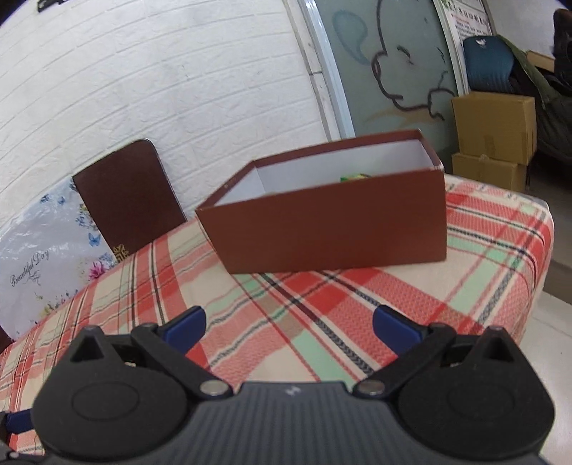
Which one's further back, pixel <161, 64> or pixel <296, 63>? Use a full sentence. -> Of the pair pixel <161, 64> and pixel <296, 63>, the one farther out is pixel <296, 63>.
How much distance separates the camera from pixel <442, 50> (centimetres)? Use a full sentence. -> Seen from the camera, pixel <442, 50> lies at a depth of 88.6 cm.
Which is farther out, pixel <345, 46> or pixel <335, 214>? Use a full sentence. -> Depth comparison of pixel <345, 46> and pixel <335, 214>: the farther is pixel <345, 46>.
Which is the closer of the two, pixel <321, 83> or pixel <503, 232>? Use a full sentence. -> When pixel <321, 83> and pixel <503, 232> are compared by distance to the camera, the closer is pixel <503, 232>.
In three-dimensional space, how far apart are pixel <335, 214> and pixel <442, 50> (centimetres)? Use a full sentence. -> Taking depth into account, pixel <335, 214> and pixel <442, 50> are 132.3 cm apart.
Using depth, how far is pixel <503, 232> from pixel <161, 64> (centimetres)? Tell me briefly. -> Straight-line distance, pixel <503, 232> to pixel <161, 64>: 71.2 cm.
